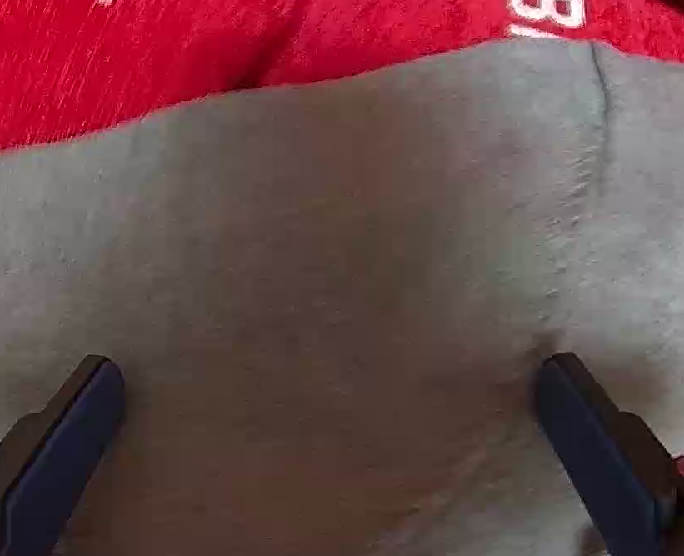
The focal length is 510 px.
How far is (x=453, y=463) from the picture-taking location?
11.4 centimetres

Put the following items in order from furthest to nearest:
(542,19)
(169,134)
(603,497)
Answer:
(542,19)
(169,134)
(603,497)

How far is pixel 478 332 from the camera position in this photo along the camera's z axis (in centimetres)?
12.2

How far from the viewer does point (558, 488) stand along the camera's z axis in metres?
0.109

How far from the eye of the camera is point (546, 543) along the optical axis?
0.105 m

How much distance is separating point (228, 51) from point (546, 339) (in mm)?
149

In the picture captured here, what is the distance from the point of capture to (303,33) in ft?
0.619

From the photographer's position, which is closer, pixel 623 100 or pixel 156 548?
pixel 156 548

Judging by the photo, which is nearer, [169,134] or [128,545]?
[128,545]

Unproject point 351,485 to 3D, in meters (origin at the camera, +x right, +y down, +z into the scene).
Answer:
(0.002, 0.049, 0.113)

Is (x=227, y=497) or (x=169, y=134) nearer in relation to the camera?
(x=227, y=497)

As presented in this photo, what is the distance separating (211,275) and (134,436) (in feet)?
0.150

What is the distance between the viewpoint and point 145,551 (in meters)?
0.107

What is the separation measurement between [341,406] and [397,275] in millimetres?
35

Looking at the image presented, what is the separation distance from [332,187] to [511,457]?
3.24 inches

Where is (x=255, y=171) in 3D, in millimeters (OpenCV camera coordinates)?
(-23, -28, 134)

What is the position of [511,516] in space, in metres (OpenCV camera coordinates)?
(0.040, 0.058, 0.109)

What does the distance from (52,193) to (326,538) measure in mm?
120

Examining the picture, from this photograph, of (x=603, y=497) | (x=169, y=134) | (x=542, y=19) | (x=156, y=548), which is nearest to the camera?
(x=603, y=497)

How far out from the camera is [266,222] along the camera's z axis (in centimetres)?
13.1

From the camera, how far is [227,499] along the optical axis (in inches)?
4.40

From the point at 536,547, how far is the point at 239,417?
79mm

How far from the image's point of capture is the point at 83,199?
0.133m
